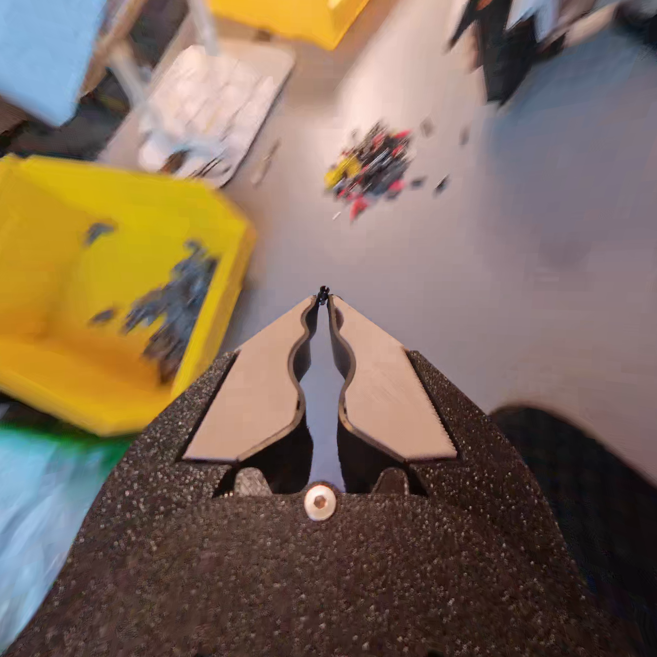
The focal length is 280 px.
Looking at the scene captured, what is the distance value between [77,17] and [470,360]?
1.364 ft

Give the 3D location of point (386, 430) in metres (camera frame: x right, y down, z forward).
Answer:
(0.015, 0.026, 0.070)

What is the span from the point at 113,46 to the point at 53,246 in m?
0.260

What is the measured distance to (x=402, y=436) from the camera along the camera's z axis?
6.9 centimetres

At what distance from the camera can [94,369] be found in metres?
0.329

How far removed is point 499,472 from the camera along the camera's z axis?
0.201ft

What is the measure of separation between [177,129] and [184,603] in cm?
49.3

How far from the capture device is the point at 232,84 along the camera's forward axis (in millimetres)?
381

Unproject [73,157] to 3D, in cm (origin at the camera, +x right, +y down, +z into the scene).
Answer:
(-142.9, -95.8, 154.2)

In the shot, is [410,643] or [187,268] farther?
[187,268]

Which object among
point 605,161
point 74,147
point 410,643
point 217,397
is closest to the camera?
point 410,643

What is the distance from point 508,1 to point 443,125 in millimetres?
112

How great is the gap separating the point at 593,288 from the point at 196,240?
16.96 inches

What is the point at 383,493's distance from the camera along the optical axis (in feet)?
0.178

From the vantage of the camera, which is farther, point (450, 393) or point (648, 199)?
point (648, 199)

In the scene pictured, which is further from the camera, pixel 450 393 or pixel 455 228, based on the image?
pixel 455 228

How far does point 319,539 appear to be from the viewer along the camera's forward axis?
0.156 ft

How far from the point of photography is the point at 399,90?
340 mm

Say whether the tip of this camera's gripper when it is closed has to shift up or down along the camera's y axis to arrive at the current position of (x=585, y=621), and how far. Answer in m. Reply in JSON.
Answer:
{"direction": "down", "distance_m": 0.059}

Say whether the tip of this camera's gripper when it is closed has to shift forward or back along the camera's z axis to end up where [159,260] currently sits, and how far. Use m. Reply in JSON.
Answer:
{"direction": "forward", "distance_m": 0.211}

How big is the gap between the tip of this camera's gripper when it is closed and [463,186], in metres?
0.252

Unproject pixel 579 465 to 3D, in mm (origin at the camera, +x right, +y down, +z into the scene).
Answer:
(199, 109, 219)

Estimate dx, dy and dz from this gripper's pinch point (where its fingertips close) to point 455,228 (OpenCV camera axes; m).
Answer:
(0.135, -0.092, 0.142)

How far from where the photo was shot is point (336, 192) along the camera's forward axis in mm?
329

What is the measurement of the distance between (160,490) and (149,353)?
1.008ft

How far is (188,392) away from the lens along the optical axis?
8.0 cm

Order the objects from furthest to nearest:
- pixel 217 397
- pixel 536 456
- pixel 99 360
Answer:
pixel 99 360 → pixel 536 456 → pixel 217 397
